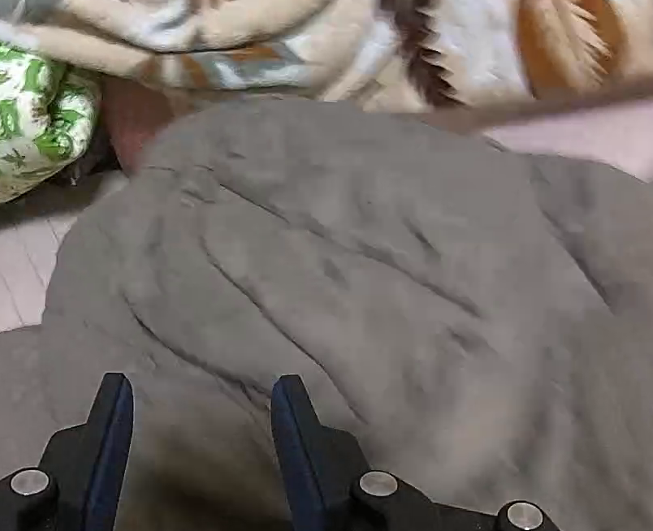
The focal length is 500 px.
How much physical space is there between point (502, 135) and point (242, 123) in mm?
249

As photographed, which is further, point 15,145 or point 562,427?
point 15,145

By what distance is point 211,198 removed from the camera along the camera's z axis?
244 millimetres

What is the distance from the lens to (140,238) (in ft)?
0.81

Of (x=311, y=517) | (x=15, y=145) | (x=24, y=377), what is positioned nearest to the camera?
(x=311, y=517)

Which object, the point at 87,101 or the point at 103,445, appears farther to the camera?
the point at 87,101

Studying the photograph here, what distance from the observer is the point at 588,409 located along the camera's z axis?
0.17 meters

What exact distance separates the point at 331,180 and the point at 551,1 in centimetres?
29.5

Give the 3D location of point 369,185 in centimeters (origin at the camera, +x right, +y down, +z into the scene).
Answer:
(2.1, -3.8, 23.6)

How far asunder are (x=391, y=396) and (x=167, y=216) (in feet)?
0.47

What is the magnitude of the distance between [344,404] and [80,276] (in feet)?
0.55

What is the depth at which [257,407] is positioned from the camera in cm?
19.9

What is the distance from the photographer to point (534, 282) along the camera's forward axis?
0.21 meters

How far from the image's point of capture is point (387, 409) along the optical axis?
18.4cm

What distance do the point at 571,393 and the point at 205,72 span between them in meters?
0.34

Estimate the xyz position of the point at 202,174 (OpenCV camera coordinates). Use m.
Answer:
(-0.065, -0.049, 0.257)

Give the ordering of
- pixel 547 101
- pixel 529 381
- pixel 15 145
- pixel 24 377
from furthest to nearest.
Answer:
pixel 547 101, pixel 15 145, pixel 24 377, pixel 529 381

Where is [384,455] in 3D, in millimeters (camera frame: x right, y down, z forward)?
(24, 70, 175)

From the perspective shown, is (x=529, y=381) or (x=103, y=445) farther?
(x=529, y=381)

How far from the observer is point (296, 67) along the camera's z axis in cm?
37.9

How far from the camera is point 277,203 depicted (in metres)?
0.23

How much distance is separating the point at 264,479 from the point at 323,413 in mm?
34

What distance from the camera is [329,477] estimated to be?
0.08m
